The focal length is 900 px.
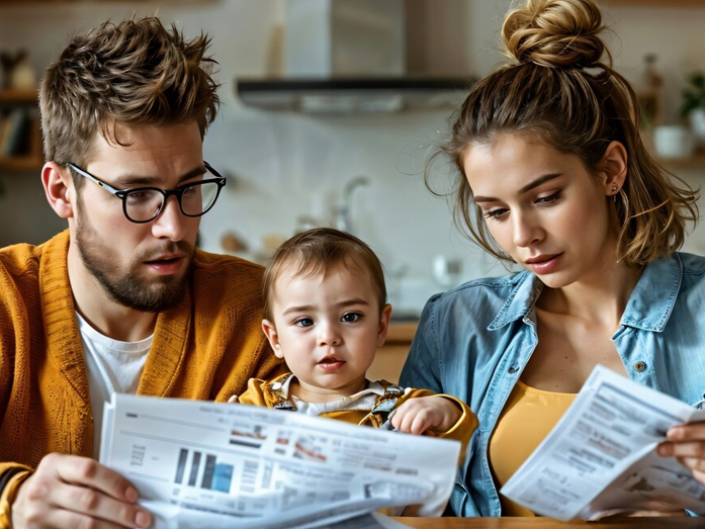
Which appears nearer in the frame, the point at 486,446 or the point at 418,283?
the point at 486,446

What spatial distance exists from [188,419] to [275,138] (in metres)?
3.80

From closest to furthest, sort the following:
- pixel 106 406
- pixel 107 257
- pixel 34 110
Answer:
1. pixel 106 406
2. pixel 107 257
3. pixel 34 110

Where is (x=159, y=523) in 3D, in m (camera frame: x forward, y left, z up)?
(1.11, 0.24, -0.32)

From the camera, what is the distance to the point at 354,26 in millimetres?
4560

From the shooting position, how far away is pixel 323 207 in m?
4.77

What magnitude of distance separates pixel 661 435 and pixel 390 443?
34cm

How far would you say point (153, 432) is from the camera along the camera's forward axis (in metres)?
1.09

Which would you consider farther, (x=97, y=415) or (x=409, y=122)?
(x=409, y=122)

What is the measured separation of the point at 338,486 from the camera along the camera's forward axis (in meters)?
1.10

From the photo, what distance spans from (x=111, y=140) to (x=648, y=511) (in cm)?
108

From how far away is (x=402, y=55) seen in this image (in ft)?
15.1

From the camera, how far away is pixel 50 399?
1574mm

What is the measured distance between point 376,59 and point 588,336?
311cm

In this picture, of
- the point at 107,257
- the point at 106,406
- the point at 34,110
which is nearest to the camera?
the point at 106,406

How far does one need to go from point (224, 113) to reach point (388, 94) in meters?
0.97

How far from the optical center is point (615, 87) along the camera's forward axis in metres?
1.69

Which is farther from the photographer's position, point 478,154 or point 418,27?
point 418,27

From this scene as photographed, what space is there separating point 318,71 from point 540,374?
10.2 feet

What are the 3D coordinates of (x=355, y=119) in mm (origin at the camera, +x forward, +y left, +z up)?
(4820, -16, 775)

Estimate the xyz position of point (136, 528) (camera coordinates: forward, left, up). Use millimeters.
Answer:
(1102, 268, -327)

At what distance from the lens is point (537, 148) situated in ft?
5.18

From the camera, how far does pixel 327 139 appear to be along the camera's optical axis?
15.8 feet
